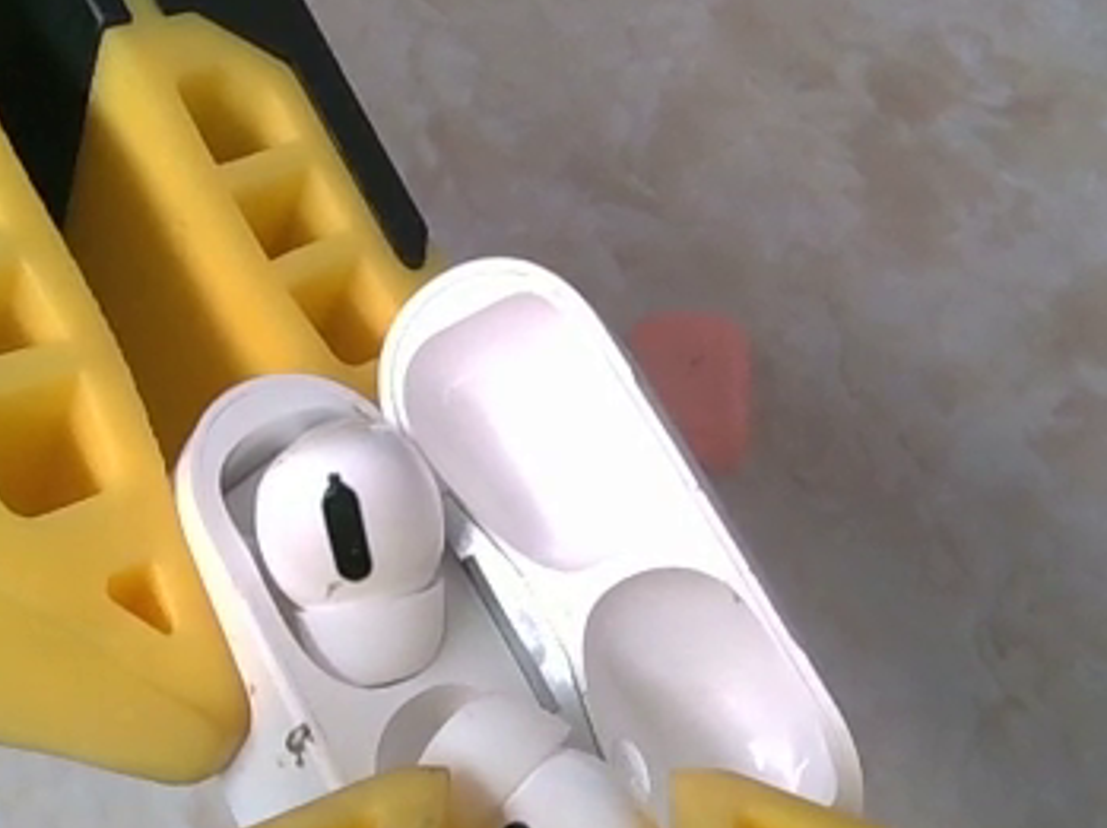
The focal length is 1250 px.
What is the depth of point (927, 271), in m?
0.500
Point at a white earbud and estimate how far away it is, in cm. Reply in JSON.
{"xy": [347, 509], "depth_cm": 9.6}
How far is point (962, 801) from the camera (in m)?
0.394
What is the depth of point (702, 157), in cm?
51.9
